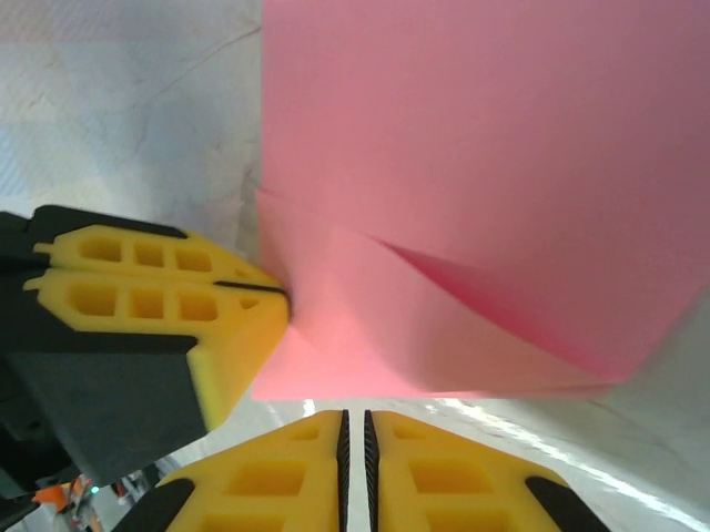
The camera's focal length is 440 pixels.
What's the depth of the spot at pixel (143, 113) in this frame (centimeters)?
15cm.
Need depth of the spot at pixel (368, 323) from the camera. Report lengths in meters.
0.12m.
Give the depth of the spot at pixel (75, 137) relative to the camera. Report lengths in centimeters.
20cm.
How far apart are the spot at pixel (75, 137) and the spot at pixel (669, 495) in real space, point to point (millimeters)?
249mm.
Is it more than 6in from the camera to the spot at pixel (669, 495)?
No.
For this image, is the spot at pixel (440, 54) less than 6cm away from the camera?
No.
